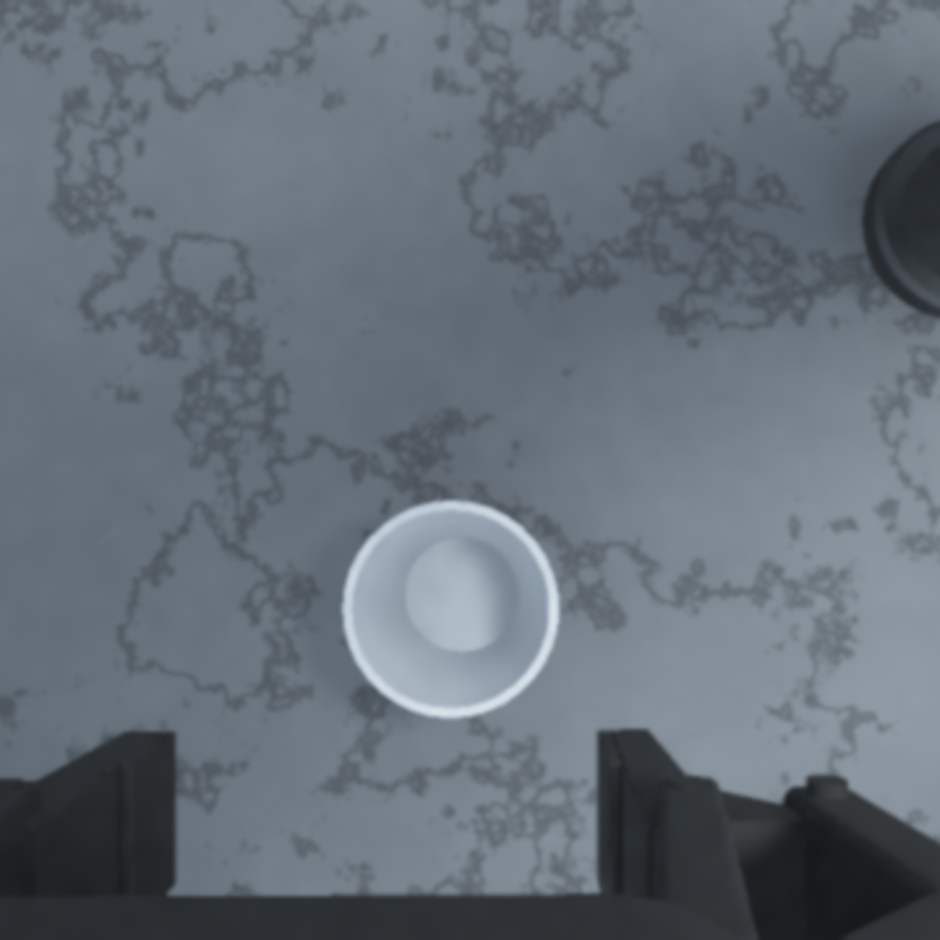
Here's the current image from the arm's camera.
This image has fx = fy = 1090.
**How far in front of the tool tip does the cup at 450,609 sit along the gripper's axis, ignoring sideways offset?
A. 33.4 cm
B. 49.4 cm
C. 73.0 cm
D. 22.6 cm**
A

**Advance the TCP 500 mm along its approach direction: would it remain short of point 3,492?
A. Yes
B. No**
B

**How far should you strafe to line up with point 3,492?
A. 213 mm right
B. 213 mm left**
B

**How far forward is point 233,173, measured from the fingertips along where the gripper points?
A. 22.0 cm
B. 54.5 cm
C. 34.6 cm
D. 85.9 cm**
C

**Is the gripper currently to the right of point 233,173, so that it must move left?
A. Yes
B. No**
A

